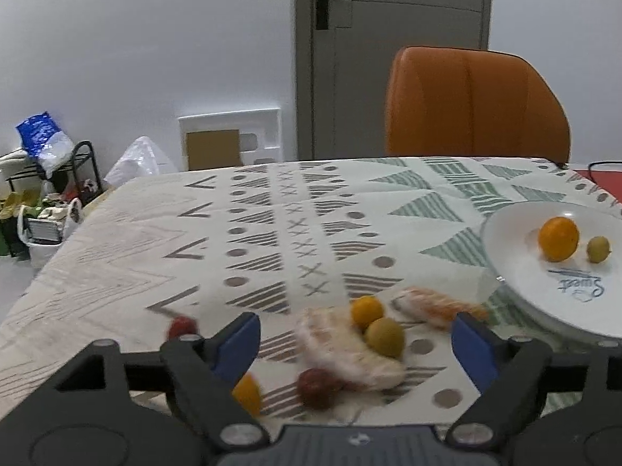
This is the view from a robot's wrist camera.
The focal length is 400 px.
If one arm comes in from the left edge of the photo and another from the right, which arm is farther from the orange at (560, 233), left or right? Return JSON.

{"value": "left"}

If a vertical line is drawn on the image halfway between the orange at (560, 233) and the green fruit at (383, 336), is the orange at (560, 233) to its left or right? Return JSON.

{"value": "right"}

